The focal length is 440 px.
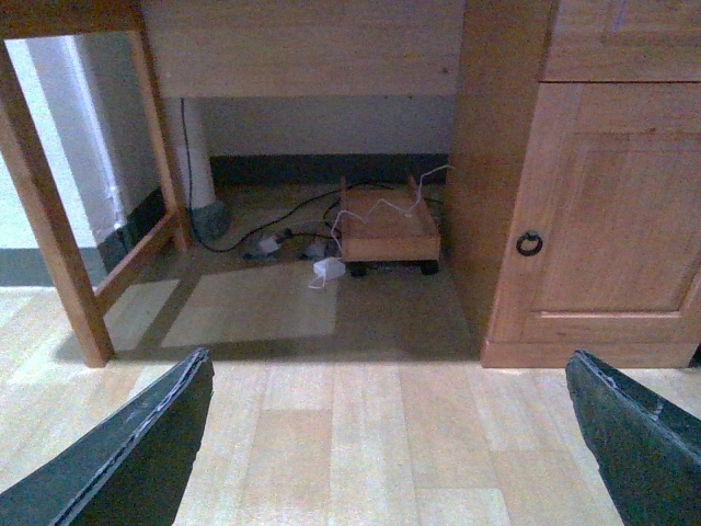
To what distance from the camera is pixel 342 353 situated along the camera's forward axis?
90.8 cm

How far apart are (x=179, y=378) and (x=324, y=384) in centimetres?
77.6

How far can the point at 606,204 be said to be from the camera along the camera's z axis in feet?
2.235

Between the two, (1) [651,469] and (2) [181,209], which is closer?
(1) [651,469]

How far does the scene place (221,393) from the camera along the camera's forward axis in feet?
2.674

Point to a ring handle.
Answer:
(531, 244)

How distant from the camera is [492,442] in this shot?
0.717 metres

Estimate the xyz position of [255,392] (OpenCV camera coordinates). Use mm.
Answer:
(-178, 234, 817)

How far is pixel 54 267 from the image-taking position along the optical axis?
741 mm

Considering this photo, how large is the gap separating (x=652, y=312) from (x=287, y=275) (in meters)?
0.815

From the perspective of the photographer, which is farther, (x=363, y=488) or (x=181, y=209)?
(x=181, y=209)

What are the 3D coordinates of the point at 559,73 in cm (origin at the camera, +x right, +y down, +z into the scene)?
(28.1, -26.2, 58.3)

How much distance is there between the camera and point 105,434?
7.2 cm

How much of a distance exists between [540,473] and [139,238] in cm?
107.0

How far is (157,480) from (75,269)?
813mm

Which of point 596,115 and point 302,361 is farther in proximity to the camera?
point 302,361

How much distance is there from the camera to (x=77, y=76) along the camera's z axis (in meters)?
0.925

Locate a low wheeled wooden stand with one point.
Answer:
(386, 232)

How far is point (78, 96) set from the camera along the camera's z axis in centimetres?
93.9
